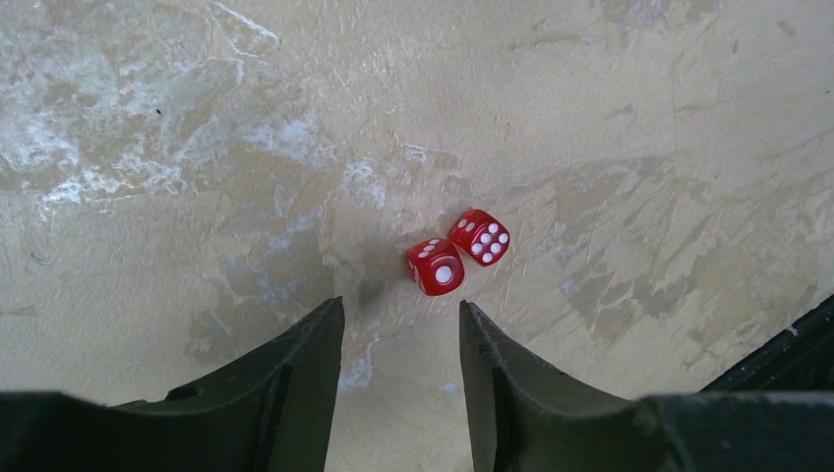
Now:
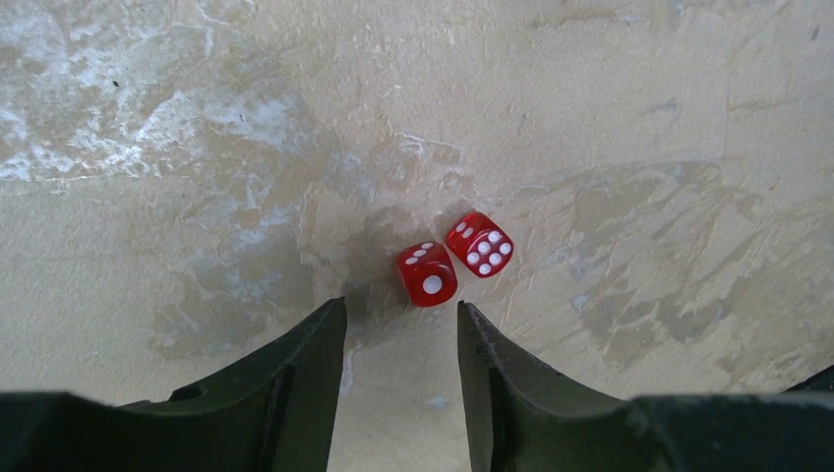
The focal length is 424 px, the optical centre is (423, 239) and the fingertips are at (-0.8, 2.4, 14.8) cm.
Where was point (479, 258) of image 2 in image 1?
[482, 248]
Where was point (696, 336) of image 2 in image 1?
[668, 311]
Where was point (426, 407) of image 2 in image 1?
[439, 394]
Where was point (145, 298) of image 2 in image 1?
[182, 306]
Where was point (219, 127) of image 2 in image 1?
[249, 145]
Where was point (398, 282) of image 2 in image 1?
[410, 276]
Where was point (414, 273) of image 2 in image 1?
[426, 266]
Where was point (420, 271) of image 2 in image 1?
[431, 264]
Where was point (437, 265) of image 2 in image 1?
[445, 257]
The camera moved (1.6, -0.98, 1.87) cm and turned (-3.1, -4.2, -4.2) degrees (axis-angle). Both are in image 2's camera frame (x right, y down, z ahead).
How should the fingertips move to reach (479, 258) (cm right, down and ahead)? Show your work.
Match in image 1: (482, 248)
Lens distortion: small
Without the rotation = (482, 248) rotated by (3.1, 4.2, 4.2) degrees = (514, 231)
Parallax in x = 514 - 479 = 35 px
Pixels from centre = 514 - 423 = 91 px
Depth = (focal length × move right - pixels from centre × move ahead) / parallax = (424 × 1.6 - 91 × 1.87) / 35 = (678.4 - 170.17) / 35 = 508.23 / 35 = 14.5 cm
Right of the camera = (x - centre x) × depth / focal length = (479 - 423) × 14.5 / 424 = 1.9 cm
Down from the camera = (y - centre y) × depth / focal length = (258 - 239) × 14.5 / 424 = 0.6 cm
From the fingertips = (right, down, depth) - fingertips = (1.9, 0.6, 14.5) - (-0.8, 2.4, 14.8) = (2.7, -1.8, -0.3) cm
Between the fingers? maybe
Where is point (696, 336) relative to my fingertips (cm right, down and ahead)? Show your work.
Match in image 1: (668, 311)
Lens distortion: small
Without the rotation = (668, 311) rotated by (3.1, 4.2, 4.2) degrees = (703, 310)
Parallax in y = 310 - 336 = -26 px
Pixels from centre = 310 - 239 = 71 px
Depth = (focal length × move down - pixels from centre × move ahead) / parallax = (424 × (-0.98) - 71 × 1.87) / (-26) = (-415.52 - 132.77) / (-26) = -548.29 / (-26) = 21.1 cm
Right of the camera ≈ 13.8 cm
Down from the camera ≈ 4.9 cm
From the fingertips = (right, down, depth) - fingertips = (13.8, 4.9, 21.1) - (-0.8, 2.4, 14.8) = (14.6, 2.5, 6.3) cm
Between the fingers? no
